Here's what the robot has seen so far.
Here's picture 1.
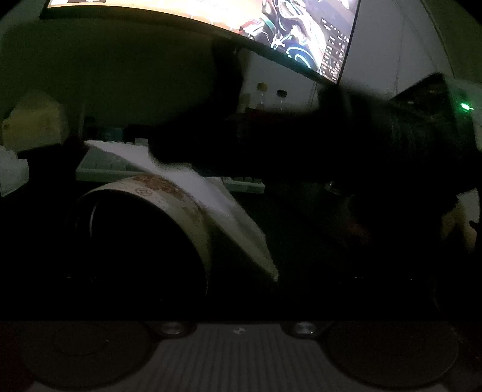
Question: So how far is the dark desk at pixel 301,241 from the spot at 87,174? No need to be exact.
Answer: 0.31 meters

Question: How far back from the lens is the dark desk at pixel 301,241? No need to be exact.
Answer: 0.27 meters

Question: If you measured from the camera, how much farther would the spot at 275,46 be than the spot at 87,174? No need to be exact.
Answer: 0.07 meters

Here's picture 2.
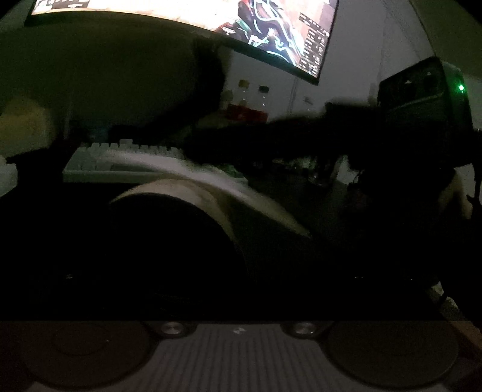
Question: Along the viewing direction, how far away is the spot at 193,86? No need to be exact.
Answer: 0.54 meters

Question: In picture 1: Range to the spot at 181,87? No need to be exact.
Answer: 0.51 meters

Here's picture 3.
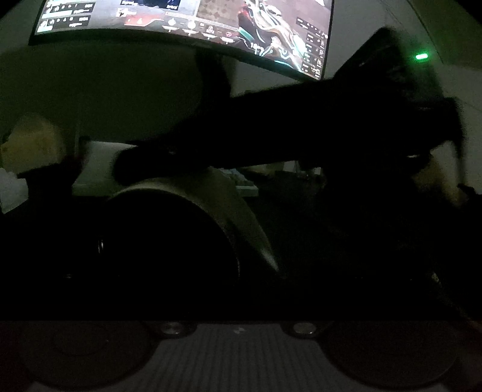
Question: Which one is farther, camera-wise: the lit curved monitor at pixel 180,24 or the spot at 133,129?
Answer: The spot at 133,129

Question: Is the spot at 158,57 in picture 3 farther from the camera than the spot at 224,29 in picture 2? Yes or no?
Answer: Yes

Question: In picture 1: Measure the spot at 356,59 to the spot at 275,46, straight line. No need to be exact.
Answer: 0.57 meters

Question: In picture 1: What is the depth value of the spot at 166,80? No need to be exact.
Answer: 0.49 meters

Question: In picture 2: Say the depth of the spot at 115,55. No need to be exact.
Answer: 0.40 meters

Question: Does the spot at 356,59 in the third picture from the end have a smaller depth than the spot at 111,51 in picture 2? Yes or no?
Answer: No

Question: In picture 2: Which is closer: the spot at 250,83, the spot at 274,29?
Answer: The spot at 274,29

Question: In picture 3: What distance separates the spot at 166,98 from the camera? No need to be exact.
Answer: 0.49 meters

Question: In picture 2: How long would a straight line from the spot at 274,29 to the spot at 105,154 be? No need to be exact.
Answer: 0.39 meters

